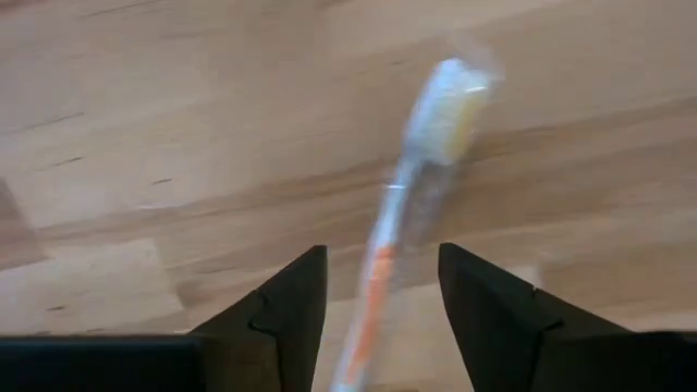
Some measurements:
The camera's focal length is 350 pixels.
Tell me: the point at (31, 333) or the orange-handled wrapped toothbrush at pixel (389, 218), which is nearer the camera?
The orange-handled wrapped toothbrush at pixel (389, 218).
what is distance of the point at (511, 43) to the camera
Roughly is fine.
5 in.
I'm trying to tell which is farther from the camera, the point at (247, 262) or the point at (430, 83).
The point at (247, 262).
